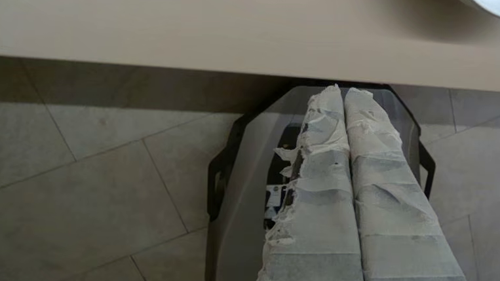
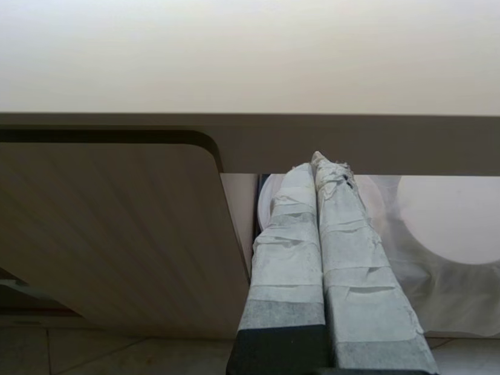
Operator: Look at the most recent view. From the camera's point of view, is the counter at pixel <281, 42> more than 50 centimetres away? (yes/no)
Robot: no
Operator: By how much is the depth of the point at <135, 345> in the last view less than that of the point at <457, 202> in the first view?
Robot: 26 centimetres
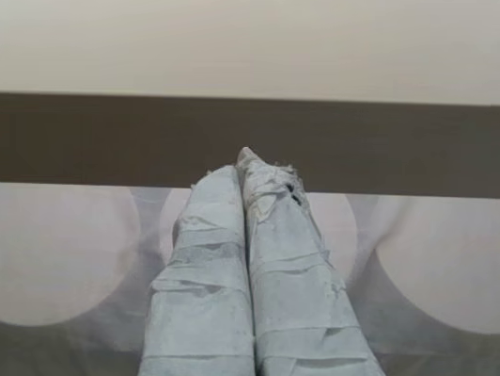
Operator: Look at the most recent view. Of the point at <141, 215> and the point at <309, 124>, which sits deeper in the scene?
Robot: the point at <141, 215>
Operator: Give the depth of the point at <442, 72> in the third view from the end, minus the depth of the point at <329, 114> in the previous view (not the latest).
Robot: -4 centimetres
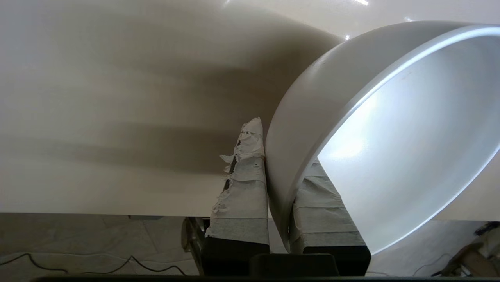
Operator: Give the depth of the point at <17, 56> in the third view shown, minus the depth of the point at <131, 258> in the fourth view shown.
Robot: -131 centimetres
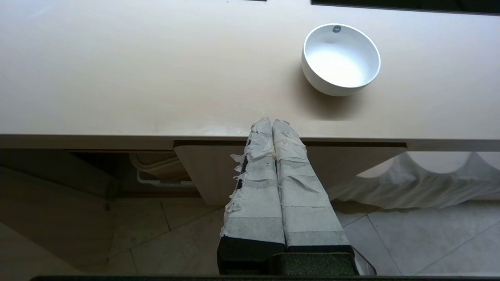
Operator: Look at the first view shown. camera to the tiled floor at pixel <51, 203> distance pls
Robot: 126 centimetres
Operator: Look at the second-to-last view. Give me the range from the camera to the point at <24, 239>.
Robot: 127 centimetres
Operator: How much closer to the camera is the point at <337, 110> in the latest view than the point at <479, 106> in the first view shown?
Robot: 85 centimetres
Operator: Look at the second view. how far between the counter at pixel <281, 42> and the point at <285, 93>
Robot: 7 centimetres
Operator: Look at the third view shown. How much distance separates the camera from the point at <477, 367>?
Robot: 71 centimetres
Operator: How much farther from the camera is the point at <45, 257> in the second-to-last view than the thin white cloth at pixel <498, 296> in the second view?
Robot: 71 centimetres
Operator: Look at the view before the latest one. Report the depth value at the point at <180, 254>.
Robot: 174 centimetres
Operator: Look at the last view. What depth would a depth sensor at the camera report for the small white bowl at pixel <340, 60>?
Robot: 42 centimetres
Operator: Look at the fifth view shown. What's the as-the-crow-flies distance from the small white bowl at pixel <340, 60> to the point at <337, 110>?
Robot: 9 centimetres
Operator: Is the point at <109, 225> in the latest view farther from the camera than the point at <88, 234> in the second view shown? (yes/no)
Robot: yes
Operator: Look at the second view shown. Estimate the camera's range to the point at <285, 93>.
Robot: 32 centimetres
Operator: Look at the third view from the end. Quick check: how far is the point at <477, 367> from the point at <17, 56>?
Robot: 62 centimetres
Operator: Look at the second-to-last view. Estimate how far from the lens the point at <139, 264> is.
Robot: 166 centimetres
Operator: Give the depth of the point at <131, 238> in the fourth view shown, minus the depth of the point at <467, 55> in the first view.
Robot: 124 centimetres
